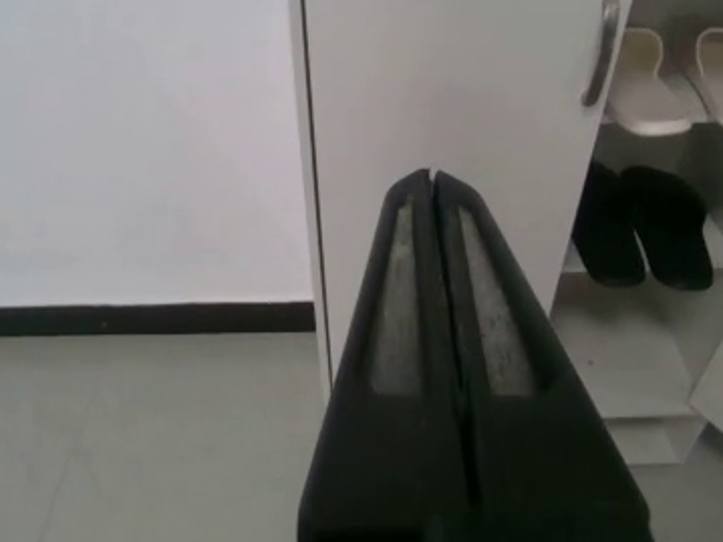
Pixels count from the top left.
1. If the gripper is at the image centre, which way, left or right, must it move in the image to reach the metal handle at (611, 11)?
right
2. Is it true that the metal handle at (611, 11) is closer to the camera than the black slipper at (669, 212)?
yes
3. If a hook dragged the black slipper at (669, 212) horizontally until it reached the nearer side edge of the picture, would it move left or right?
right
